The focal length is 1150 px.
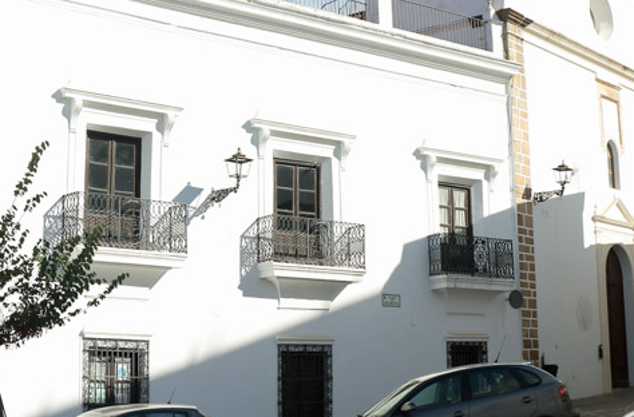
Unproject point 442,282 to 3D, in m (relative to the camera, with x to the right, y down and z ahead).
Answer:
(2.33, 1.37, 21.90)

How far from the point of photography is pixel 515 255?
23589 mm

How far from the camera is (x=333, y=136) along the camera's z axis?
20.9 meters

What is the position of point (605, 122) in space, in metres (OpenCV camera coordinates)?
(6.81, -2.06, 27.58)

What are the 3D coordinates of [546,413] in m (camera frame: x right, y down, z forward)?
(2.81, 2.51, 14.61)

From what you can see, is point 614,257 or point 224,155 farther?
point 614,257

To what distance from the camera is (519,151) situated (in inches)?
950

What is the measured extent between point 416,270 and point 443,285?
22.2 inches

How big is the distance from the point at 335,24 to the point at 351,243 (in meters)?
4.07

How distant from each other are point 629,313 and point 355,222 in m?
9.84

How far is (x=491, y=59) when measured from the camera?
23.7 meters

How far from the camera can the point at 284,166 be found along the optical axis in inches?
810

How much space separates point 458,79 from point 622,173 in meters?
6.80

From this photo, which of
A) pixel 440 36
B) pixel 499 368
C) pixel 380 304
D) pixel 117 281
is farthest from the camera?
pixel 440 36

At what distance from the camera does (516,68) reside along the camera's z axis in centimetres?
2437

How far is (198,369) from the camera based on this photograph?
18.7 metres

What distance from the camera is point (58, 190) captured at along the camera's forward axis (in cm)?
1742

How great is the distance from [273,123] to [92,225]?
4177mm

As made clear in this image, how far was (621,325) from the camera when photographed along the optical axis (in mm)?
27773

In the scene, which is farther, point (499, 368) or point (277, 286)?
point (277, 286)

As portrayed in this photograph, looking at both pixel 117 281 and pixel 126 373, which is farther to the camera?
pixel 126 373

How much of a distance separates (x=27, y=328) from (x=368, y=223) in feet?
37.8

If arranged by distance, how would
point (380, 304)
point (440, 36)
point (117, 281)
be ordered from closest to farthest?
point (117, 281) < point (380, 304) < point (440, 36)
